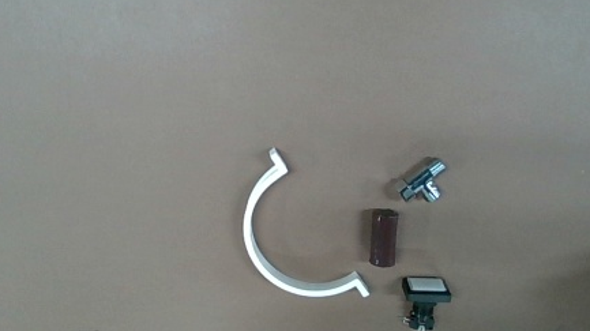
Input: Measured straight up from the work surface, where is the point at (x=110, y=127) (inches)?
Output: 0.0
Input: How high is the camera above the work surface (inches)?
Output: 23.1
